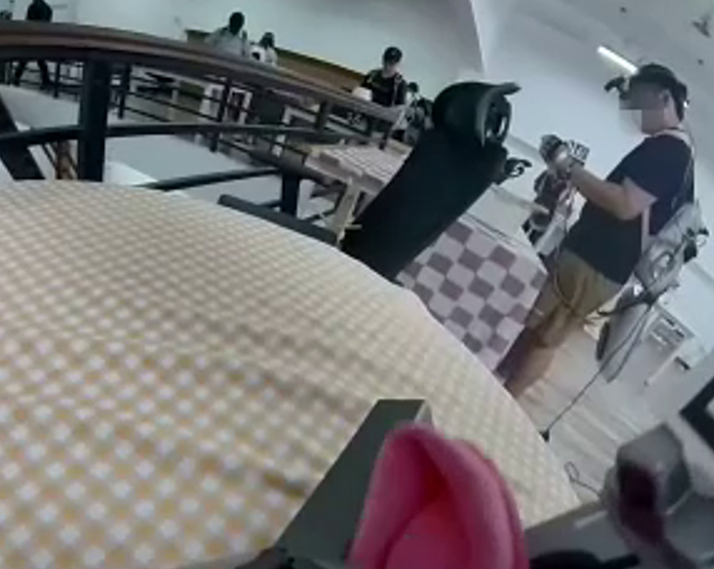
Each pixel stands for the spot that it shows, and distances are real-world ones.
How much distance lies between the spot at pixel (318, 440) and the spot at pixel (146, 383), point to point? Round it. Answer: 14 cm
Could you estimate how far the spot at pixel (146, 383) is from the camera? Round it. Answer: 24 cm
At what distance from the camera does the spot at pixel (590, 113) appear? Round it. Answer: 533 cm
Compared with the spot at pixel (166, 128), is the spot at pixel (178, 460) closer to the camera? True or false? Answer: True
